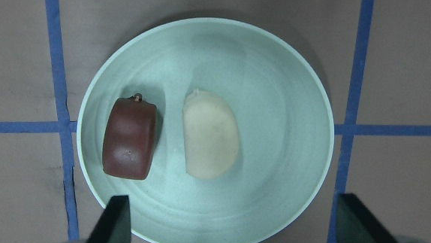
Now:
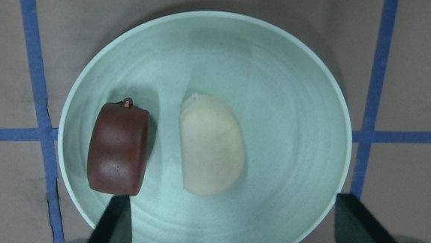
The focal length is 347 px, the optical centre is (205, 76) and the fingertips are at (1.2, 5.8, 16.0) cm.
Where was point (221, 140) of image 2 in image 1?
[219, 129]
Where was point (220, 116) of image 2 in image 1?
[218, 108]
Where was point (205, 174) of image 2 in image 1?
[205, 159]
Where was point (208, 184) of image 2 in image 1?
[207, 168]
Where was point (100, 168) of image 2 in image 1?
[114, 154]
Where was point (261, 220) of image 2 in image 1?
[256, 205]
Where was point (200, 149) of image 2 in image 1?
[200, 137]
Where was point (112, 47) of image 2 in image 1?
[125, 49]
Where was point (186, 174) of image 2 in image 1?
[188, 159]
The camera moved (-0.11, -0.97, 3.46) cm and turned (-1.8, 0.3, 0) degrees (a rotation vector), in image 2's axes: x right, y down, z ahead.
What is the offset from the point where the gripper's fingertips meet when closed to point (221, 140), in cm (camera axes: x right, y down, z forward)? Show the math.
In image 1: (219, 129)
Lens distortion: small
With the camera's turn undone = (219, 129) rotated by (1.8, -0.3, 0) degrees = (217, 118)
Disparity in y = 118 - 140 = -22 px
Pixels from centre = 118 - 76 = 42 px
Depth = (focal length · move down - pixels from centre · move ahead) / disparity = (347 · (-0.97) - 42 · 3.46) / (-22) = (-336.59 - 145.32) / (-22) = -481.91 / (-22) = 21.9 cm
Right of the camera = (x - centre x) · depth / focal length = (221 - 205) · 21.9 / 347 = 1.0 cm
Down from the camera = (y - centre y) · depth / focal length = (140 - 76) · 21.9 / 347 = 4.0 cm
From the fingertips = (right, down, depth) - fingertips = (1.0, 4.0, 21.9) - (1.2, 5.8, 16.0) = (-0.2, -1.8, 5.9) cm
Would the fingertips close on that exact spot? no
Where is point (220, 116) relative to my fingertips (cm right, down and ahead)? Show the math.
In image 1: (218, 108)
Lens distortion: small
With the camera's turn undone = (218, 108) rotated by (1.8, -0.3, 0) degrees = (216, 97)
Disparity in y = 97 - 116 = -19 px
Pixels from centre = 97 - 76 = 21 px
Depth = (focal length · move down - pixels from centre · move ahead) / disparity = (347 · (-0.97) - 21 · 3.46) / (-19) = (-336.59 - 72.66) / (-19) = -409.25 / (-19) = 21.5 cm
Right of the camera = (x - centre x) · depth / focal length = (220 - 205) · 21.5 / 347 = 0.9 cm
Down from the camera = (y - centre y) · depth / focal length = (116 - 76) · 21.5 / 347 = 2.5 cm
From the fingertips = (right, down, depth) - fingertips = (0.9, 2.5, 21.5) - (1.2, 5.8, 16.0) = (-0.3, -3.3, 5.5) cm
Would the fingertips close on that exact spot? no
